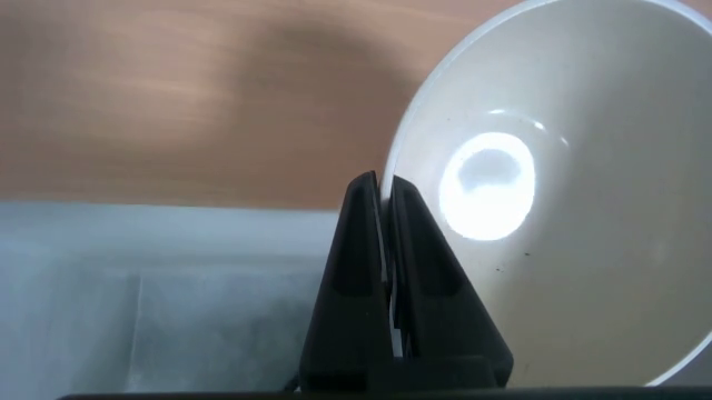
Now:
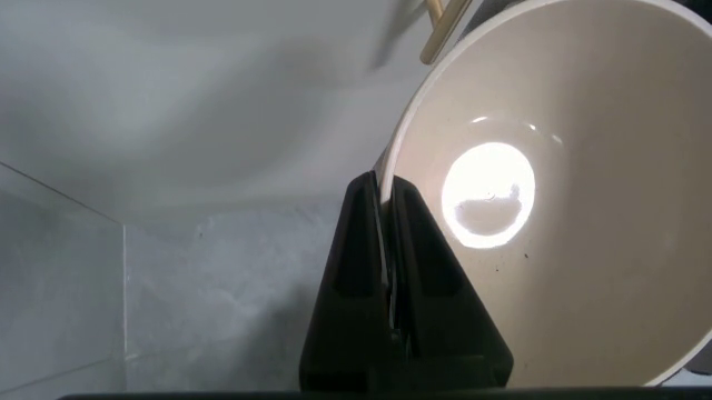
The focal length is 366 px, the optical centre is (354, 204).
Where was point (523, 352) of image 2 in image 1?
out of view
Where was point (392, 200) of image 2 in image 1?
on the gripper
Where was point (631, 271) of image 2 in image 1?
out of view
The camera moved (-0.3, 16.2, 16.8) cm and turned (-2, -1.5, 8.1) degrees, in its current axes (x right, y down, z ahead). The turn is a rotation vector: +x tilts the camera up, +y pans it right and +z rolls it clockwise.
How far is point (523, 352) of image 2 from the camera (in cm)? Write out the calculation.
Match in image 1: out of view, so can't triangulate
Depth by eye ≈ 15.9 cm
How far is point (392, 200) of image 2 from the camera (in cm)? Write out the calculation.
Match in image 1: it moves with the camera, so can't triangulate
Depth by eye ≈ 10.9 cm
